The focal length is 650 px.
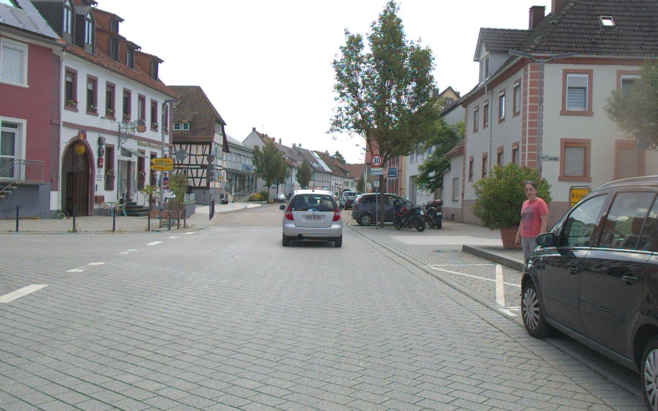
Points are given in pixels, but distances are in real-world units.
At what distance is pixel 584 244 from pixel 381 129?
2267cm

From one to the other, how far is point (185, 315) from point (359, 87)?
2309 cm

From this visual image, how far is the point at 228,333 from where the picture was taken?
7.04 metres

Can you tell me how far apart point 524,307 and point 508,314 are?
662mm

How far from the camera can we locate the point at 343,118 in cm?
2991

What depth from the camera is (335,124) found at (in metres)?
30.3

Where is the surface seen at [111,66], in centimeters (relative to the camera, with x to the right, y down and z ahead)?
(-1229, -752, 3699)

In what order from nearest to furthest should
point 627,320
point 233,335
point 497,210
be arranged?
point 627,320 → point 233,335 → point 497,210

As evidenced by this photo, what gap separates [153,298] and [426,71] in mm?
22733

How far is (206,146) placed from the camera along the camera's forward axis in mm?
69594

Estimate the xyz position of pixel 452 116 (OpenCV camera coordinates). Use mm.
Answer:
(9541, -6589, 49674)

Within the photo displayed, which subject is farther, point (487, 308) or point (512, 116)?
point (512, 116)

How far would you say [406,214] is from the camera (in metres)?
28.1

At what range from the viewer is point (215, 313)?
8.20 meters

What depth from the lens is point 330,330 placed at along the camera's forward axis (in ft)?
23.6

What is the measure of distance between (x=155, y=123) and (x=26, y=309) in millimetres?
37361

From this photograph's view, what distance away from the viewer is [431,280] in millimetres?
11306

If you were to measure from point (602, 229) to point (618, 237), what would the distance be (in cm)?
22

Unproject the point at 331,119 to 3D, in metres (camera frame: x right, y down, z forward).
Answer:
(0.11, -3.87, 30.65)

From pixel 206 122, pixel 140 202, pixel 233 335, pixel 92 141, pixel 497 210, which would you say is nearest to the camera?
pixel 233 335

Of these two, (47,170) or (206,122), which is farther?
(206,122)

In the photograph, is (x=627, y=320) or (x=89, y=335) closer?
(x=627, y=320)

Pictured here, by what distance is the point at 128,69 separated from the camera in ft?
132
